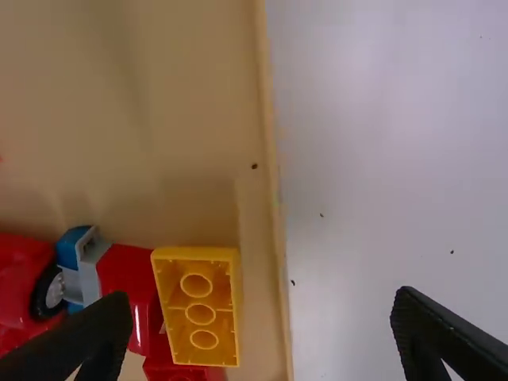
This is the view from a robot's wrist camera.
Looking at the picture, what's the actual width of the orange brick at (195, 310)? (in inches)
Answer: 1.3
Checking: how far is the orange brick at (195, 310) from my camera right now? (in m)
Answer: 0.137
